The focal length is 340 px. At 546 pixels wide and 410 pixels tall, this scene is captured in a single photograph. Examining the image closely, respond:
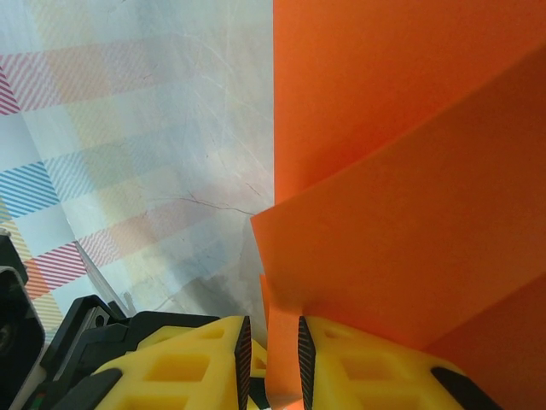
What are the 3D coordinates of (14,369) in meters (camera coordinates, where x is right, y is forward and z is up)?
(-0.079, 0.103, -0.051)

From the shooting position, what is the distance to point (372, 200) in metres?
0.063

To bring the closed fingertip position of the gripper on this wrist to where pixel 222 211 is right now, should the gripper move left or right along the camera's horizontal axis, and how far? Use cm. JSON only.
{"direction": "left", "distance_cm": 1.9}

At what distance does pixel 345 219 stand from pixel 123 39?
12.5 centimetres

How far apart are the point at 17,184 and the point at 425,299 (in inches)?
27.58

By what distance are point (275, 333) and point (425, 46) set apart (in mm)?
84

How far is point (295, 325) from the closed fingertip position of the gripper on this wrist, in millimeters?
7

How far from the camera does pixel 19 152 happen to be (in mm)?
568

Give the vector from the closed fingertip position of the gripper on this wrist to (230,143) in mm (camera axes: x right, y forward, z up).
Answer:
(-14, 14, 55)

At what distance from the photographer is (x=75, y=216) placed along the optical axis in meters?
0.502

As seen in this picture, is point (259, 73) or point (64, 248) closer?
point (259, 73)

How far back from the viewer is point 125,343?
132mm

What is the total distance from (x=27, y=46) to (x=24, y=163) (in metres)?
0.367

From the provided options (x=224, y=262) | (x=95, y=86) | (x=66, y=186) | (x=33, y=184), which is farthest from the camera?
(x=33, y=184)

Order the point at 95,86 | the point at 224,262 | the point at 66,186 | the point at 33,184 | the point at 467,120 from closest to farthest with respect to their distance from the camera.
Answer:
the point at 467,120
the point at 224,262
the point at 95,86
the point at 66,186
the point at 33,184

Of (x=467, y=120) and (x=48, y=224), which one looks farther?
(x=48, y=224)

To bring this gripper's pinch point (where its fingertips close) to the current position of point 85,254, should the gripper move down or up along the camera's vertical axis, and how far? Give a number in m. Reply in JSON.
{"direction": "down", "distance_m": 0.050}

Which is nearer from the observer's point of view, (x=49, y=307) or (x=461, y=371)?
(x=461, y=371)

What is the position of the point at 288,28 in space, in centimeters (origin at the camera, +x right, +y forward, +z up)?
(0.4, 6.7, 3.6)

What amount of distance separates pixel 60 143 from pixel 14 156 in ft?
0.962

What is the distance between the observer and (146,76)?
0.440 ft

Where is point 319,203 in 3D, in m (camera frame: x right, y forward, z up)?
(0.011, 0.072, 0.001)

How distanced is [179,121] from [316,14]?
3.07 inches

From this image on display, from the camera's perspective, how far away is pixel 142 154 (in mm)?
173

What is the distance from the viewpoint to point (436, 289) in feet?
0.205

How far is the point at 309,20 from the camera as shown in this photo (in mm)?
63

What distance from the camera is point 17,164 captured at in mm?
571
